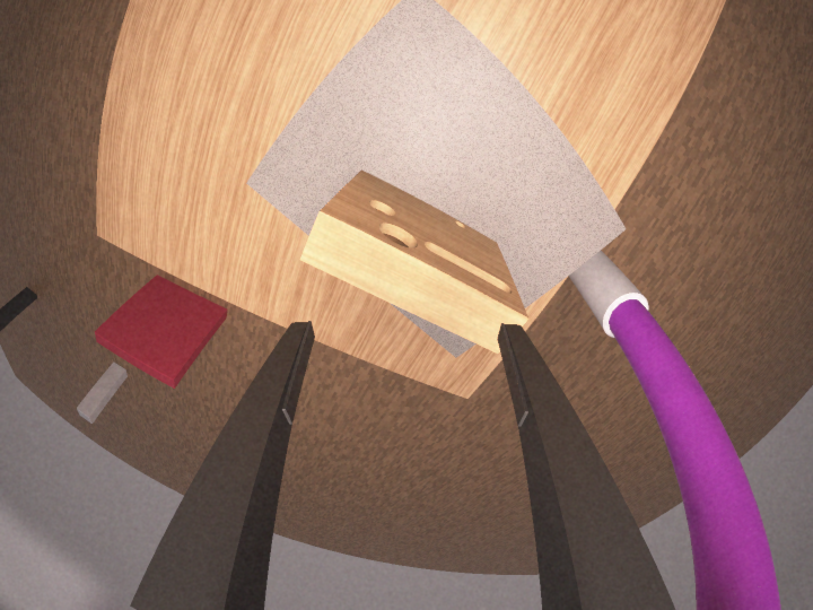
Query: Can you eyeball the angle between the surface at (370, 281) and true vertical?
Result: Roughly 90°
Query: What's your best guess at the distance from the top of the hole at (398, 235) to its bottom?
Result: Roughly 1 centimetre
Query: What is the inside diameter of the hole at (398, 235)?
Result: Roughly 4 centimetres
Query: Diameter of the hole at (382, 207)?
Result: Roughly 3 centimetres
